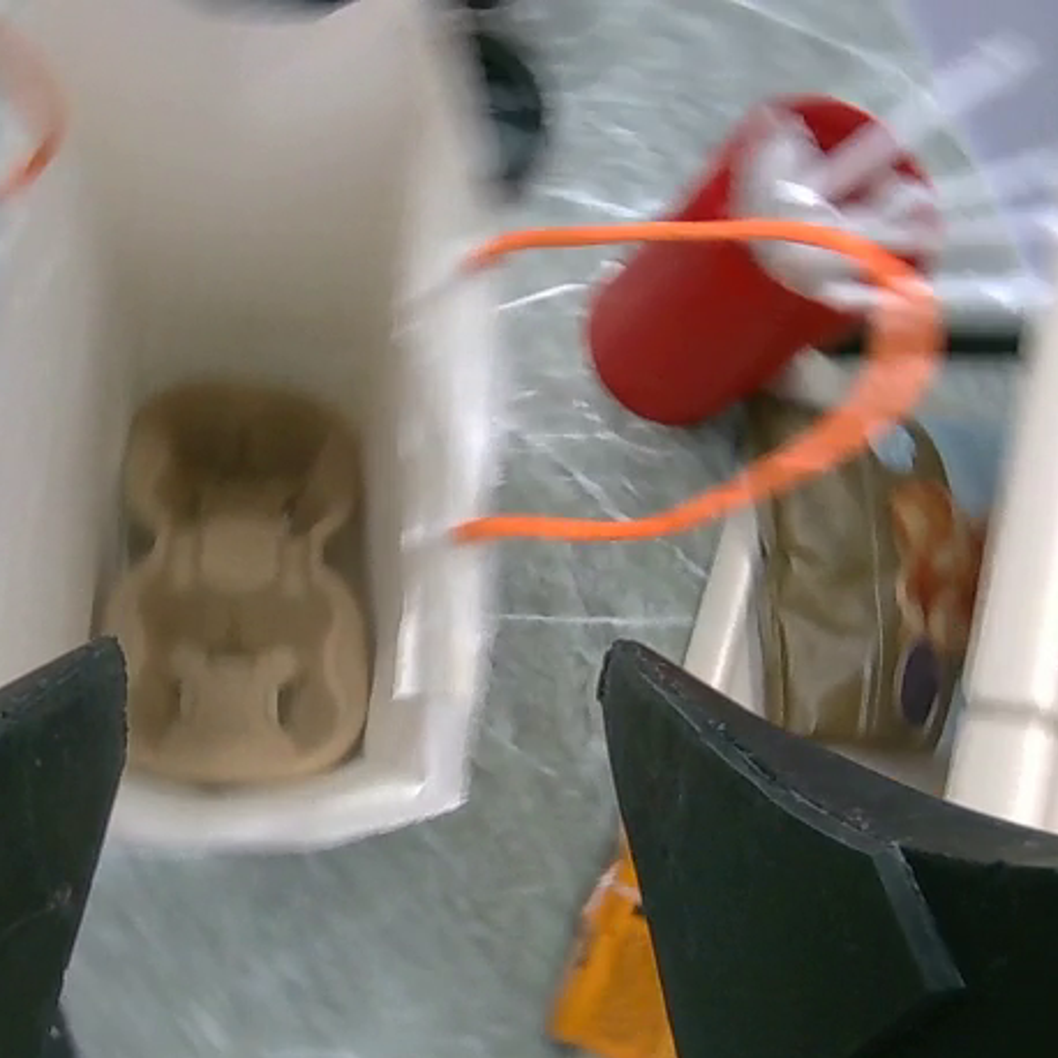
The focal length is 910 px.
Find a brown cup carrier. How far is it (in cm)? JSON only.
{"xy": [241, 578], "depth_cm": 39.2}
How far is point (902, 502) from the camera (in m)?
0.474
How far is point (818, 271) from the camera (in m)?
0.356
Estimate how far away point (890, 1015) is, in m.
0.063
